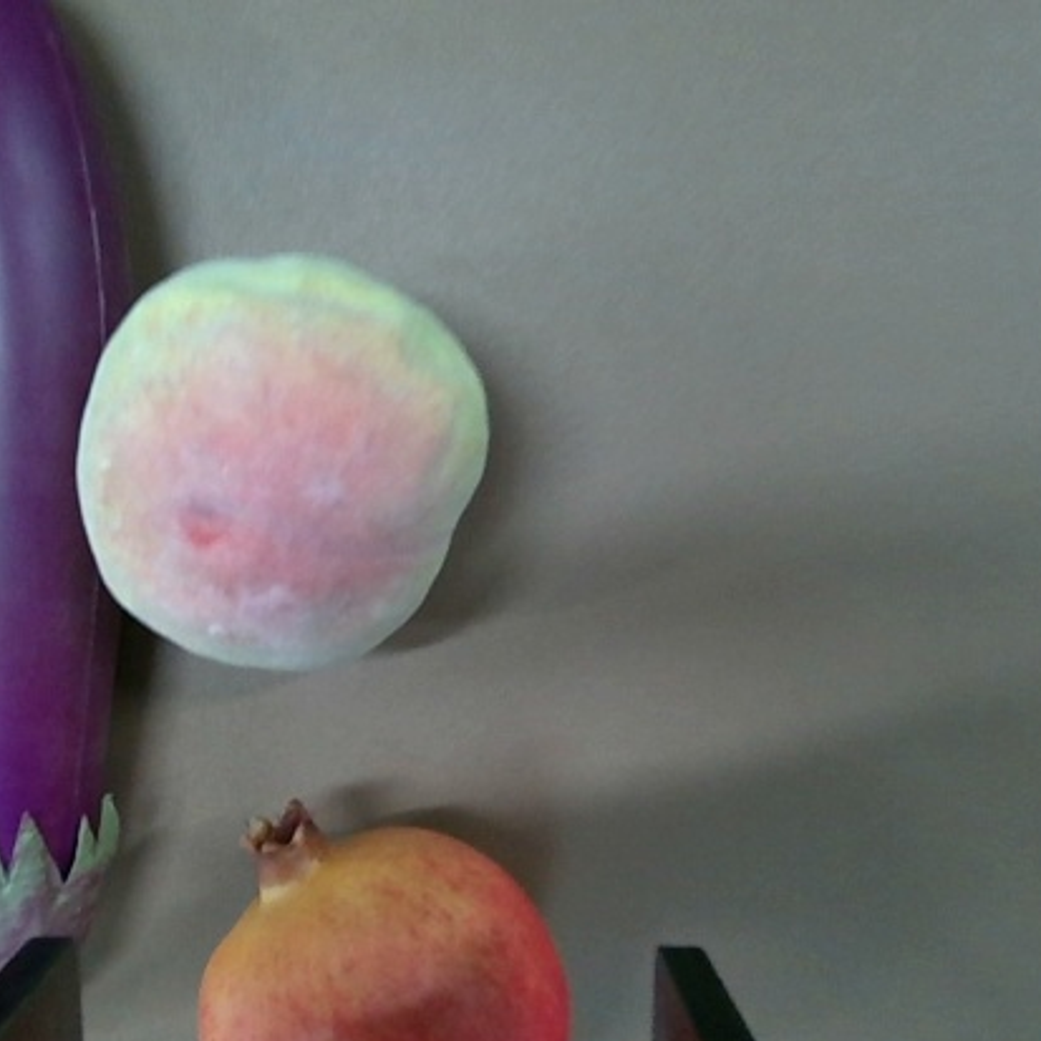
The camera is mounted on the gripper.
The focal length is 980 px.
<question>After rotating the image a quarter turn to the left, would the red fruit at [386, 996] sit above or below the glossy purple eggplant at [11, 200]?</question>
<answer>above</answer>
<question>If the glossy purple eggplant at [11, 200] is tapped gently on its right side as the camera sees it, so it shifts a bit, are the peach at [286, 429] and the glossy purple eggplant at [11, 200] closer together or further apart afterwards?</question>
<answer>further apart</answer>
<question>With y measured upward from the image's bottom edge, which of the glossy purple eggplant at [11, 200] or the red fruit at [386, 996] comes first when sorting by y descending?</question>
<answer>the glossy purple eggplant</answer>
